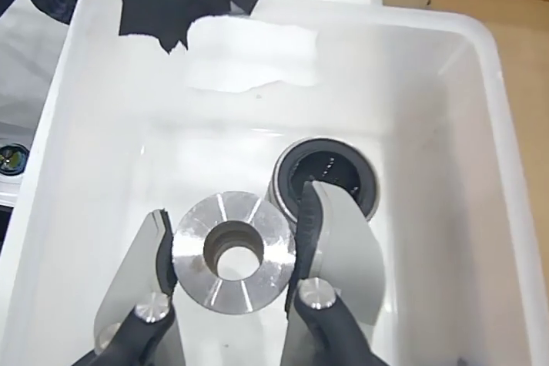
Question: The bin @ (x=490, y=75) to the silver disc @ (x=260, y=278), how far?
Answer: 14.7 cm

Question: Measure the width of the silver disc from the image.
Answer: 3.6 cm

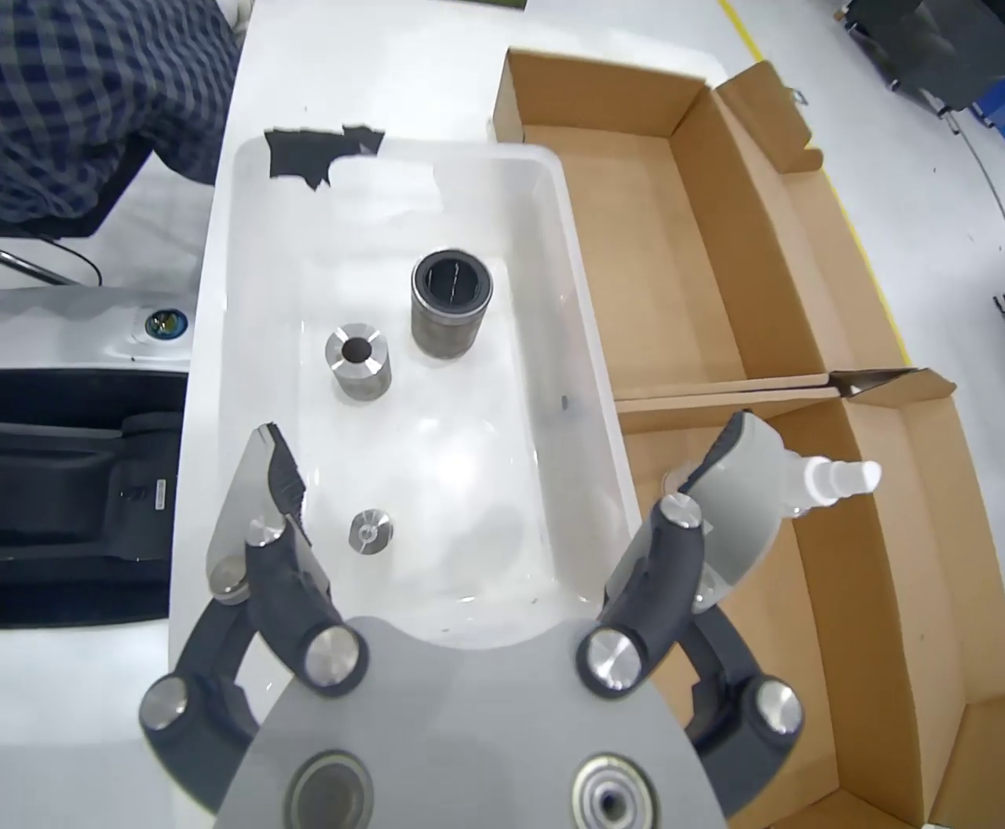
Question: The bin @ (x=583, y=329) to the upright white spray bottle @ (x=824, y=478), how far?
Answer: 14.7 cm

